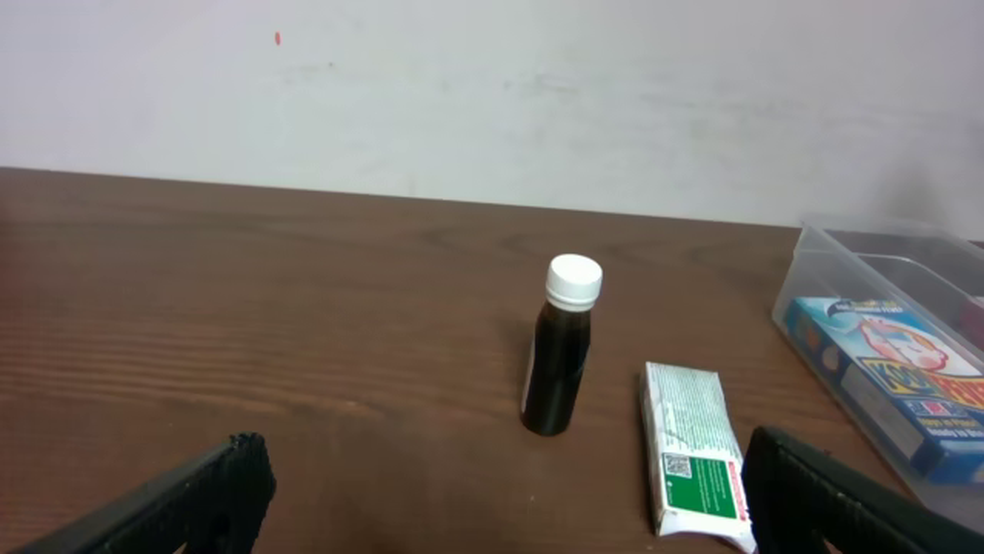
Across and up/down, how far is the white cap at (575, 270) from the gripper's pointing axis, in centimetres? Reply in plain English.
The in-plane displacement from the gripper axis to the white cap at (575, 270) amounts to 4.3 centimetres to the right and 4.3 centimetres down.
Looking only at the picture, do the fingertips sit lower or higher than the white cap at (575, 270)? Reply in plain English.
The fingertips are lower in the picture.
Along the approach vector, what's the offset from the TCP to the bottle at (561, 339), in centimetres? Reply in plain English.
Ignoring sideways offset, the bottle at (561, 339) is ahead of the fingertips along the gripper's axis by 16.7 centimetres.
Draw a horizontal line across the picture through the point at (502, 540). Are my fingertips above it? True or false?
True.
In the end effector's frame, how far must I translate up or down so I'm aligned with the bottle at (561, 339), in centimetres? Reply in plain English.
The gripper's vertical error to the bottle at (561, 339), expressed in its own frame, is 8.2 centimetres down.
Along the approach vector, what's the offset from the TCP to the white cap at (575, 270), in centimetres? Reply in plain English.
Ignoring sideways offset, the white cap at (575, 270) is ahead of the fingertips along the gripper's axis by 17.5 centimetres.
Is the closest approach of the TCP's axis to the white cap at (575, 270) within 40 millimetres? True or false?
false
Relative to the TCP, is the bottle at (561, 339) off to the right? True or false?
true
